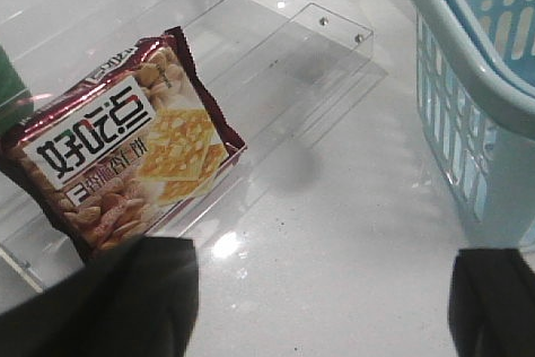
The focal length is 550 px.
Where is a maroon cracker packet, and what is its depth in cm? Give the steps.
Pixel: (136, 142)
Opposite edges: (39, 204), (208, 93)
Apparent size = √((208 − 39)² + (204 − 93)²) = 202 px
Physical size ≈ 13.6 cm
Depth = focal length × physical size ÷ apparent size = 550 × 13.6 ÷ 202 = 37.0 cm
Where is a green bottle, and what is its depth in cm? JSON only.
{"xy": [0, 101], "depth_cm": 34.3}
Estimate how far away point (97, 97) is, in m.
0.350
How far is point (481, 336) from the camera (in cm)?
9.0
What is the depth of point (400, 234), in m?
0.422
